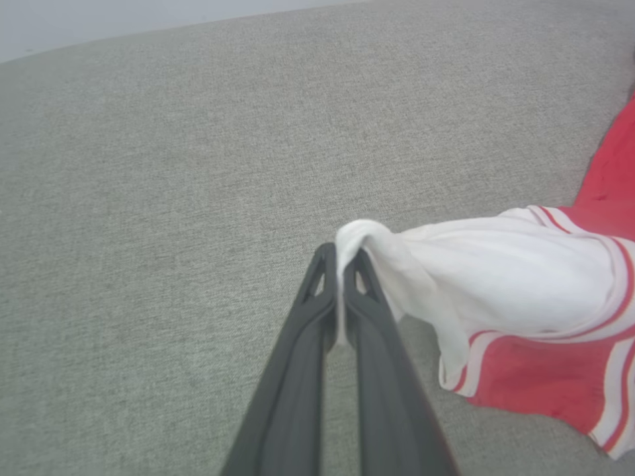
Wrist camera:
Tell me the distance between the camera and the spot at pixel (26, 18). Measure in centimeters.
around 47.4 cm
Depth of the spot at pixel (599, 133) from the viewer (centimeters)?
around 20.2 cm
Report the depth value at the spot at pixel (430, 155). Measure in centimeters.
around 20.6 cm
